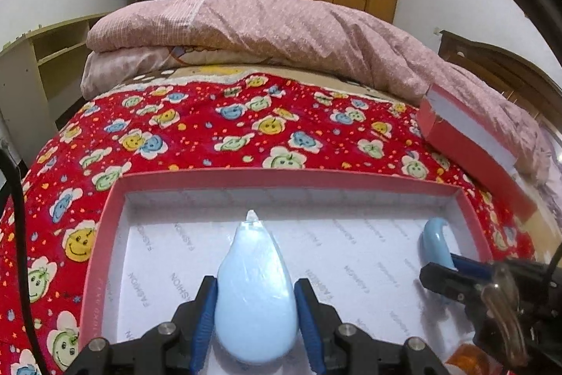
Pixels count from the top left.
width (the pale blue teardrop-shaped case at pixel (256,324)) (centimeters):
3.6
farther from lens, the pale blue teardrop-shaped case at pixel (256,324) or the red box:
red box
